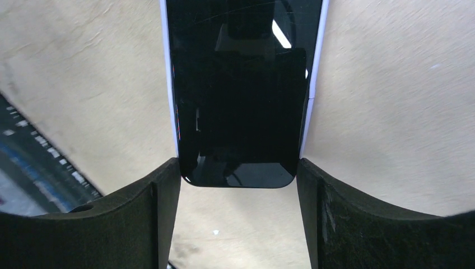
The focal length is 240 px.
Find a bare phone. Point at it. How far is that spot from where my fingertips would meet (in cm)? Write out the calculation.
Where the fingertips would meet: at (239, 163), depth ~ 15.0 cm
Bare phone: at (243, 44), depth ~ 11.7 cm
Forward = object depth - fingertip depth = 11.7 - 15.0 = -3.3 cm
Right of the fingertips ~ 0.2 cm
Down from the fingertips ~ -6.1 cm
Distance = sqrt(forward**2 + right**2 + down**2) = sqrt((-3.3)**2 + 0.2**2 + (-6.1)**2) = 6.9 cm
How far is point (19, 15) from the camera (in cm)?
17.9
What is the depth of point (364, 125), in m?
0.14
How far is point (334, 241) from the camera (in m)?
0.09
